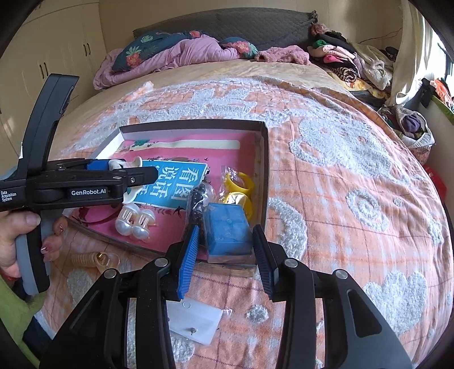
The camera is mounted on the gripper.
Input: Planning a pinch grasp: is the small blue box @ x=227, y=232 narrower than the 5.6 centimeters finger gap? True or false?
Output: true
